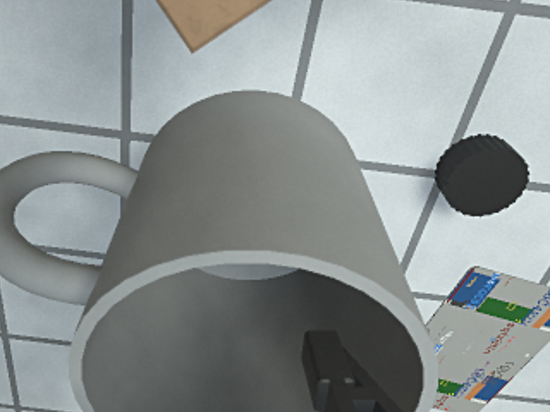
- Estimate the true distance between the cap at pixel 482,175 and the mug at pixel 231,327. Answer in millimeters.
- 100 mm.
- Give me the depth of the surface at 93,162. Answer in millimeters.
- 147 mm.
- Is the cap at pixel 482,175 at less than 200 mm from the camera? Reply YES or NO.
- YES.
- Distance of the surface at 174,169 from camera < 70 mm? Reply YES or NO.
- NO.
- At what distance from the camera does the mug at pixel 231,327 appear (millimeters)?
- 179 mm.
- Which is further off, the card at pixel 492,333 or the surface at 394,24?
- The card at pixel 492,333.
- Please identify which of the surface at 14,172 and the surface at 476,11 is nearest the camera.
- The surface at 14,172.
